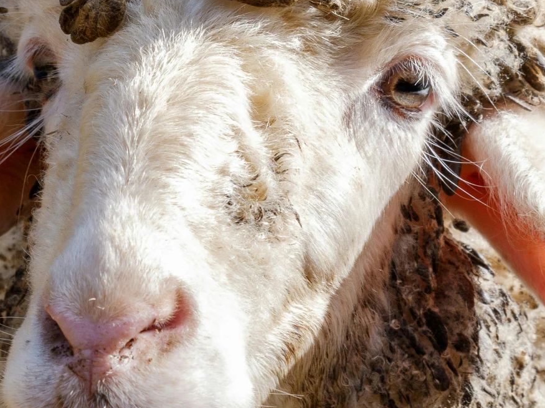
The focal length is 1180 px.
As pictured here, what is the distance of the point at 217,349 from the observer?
4.44ft

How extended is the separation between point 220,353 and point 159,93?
0.35m

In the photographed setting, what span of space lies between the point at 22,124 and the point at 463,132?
711mm

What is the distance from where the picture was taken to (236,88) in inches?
59.4

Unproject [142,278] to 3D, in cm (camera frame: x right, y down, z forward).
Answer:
(-14, 8, 130)

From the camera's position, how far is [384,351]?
5.75 ft

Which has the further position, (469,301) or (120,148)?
(469,301)

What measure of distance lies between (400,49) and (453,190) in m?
0.28

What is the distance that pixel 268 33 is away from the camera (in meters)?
1.58

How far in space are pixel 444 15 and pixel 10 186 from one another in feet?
2.61

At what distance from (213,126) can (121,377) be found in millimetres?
343

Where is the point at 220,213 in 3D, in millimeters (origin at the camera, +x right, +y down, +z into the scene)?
(-62, 11, 1413)

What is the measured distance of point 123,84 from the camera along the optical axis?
59.7 inches

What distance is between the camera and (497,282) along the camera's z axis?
6.36 ft

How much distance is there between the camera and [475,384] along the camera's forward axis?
181cm

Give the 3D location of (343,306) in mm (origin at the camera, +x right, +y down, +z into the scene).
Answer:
(101, 146, 1685)

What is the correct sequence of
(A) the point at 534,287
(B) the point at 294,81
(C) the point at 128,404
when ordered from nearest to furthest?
(C) the point at 128,404 → (B) the point at 294,81 → (A) the point at 534,287

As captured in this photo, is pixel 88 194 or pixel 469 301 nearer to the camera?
pixel 88 194

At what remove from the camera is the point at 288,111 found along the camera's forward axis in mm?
1535

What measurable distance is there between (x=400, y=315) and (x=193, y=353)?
1.71 feet

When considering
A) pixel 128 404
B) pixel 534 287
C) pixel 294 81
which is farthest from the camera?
pixel 534 287

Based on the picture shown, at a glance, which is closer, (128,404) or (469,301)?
(128,404)

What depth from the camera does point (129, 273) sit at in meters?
1.29
